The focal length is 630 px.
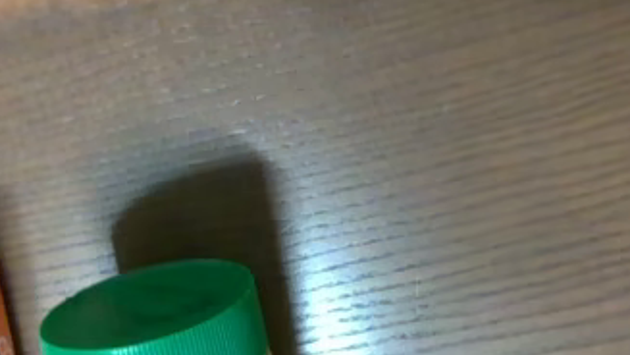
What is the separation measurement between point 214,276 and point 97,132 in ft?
0.221

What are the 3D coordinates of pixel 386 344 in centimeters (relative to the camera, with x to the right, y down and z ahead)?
(2.5, 6.0, 22.7)

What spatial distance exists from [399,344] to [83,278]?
11.7 cm

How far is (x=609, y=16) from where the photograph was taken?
0.198 metres

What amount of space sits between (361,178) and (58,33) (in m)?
0.114

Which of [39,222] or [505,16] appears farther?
[39,222]

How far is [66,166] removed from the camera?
0.219 m

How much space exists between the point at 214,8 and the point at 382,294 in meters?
0.114

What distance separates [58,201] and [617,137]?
0.634 ft

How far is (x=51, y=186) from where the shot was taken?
0.725 feet

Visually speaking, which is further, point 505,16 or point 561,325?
point 561,325

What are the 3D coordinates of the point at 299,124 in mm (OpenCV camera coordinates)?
(-5, -18, 211)

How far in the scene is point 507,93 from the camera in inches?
8.08

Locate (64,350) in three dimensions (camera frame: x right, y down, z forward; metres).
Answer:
(-0.067, 0.046, 0.166)

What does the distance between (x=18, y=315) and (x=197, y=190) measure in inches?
3.36

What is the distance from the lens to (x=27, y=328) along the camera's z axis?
23.4cm

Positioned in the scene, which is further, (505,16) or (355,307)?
(355,307)

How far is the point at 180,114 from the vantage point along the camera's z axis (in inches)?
8.38

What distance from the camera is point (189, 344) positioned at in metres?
0.166

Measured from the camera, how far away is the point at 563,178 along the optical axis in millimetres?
210

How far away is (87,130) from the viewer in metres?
0.216
